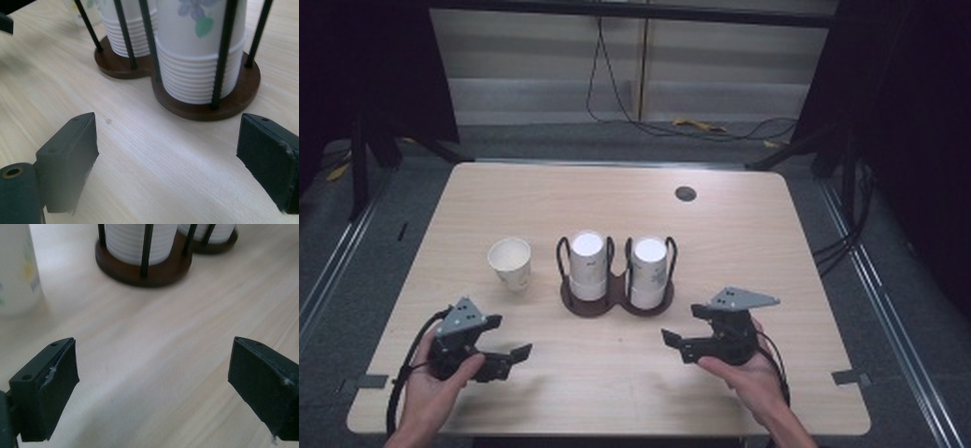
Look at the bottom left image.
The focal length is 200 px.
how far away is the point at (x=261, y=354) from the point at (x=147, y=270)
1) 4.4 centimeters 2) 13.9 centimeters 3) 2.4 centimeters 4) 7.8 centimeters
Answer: 2)
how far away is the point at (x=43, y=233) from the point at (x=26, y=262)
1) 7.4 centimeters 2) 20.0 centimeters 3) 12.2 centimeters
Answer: 3)
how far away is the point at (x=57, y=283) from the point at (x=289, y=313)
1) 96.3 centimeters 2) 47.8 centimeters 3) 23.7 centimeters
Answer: 3)
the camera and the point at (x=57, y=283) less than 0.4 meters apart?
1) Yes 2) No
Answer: 1)
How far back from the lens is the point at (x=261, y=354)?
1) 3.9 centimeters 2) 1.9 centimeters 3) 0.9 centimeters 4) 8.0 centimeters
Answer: 4)
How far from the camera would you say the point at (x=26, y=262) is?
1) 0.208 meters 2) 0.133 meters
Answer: 2)
